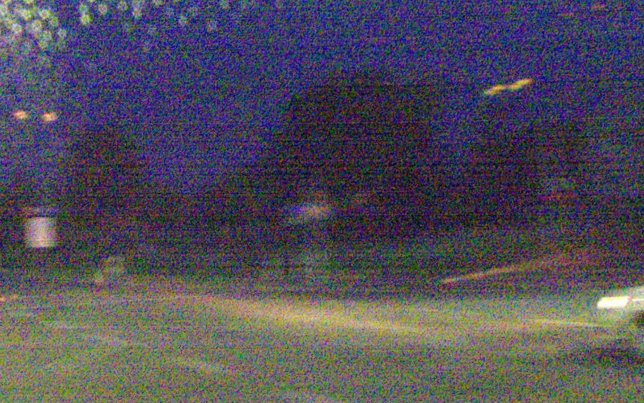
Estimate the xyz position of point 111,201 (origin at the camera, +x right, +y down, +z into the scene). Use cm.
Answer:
(-1373, -6, 4411)

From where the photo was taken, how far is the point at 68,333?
11878mm

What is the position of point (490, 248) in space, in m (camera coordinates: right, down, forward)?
(7.00, 1.98, 31.08)

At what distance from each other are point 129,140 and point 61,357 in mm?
39728

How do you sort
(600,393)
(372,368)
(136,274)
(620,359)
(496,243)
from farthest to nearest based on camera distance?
(136,274) > (496,243) > (620,359) > (372,368) > (600,393)

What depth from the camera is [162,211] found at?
5141cm

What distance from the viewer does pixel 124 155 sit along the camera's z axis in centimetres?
4538

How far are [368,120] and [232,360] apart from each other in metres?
31.4

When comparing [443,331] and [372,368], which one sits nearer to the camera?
[372,368]

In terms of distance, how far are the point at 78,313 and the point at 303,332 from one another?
21.0 feet

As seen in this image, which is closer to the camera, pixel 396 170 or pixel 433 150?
pixel 396 170

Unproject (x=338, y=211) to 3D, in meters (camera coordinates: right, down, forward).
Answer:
(0.97, 0.61, 46.67)

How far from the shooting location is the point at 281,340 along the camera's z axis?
1105 centimetres

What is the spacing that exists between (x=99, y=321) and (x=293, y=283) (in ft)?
41.9

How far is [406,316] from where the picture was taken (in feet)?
48.8

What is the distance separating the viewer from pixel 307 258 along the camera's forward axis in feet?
98.8

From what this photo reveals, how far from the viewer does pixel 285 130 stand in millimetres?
42414

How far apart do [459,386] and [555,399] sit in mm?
952

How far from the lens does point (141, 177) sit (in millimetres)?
47052

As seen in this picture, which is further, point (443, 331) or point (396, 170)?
point (396, 170)

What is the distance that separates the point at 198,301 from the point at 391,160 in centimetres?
2397

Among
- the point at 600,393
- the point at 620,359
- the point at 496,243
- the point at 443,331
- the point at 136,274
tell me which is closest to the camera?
the point at 600,393

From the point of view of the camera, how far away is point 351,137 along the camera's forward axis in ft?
136
